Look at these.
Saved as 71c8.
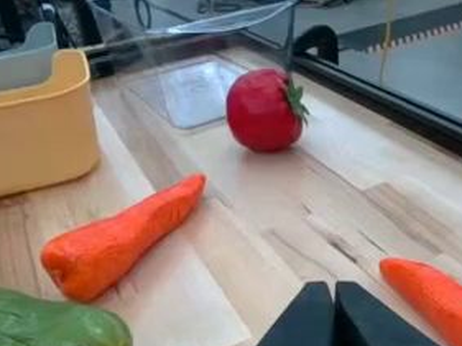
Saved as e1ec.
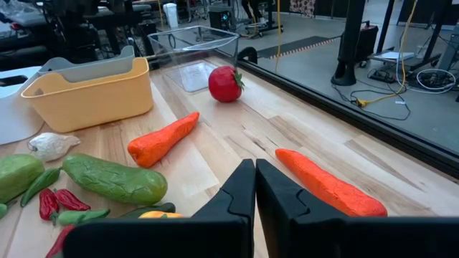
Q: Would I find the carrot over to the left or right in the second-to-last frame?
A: left
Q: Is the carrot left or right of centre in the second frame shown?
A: left
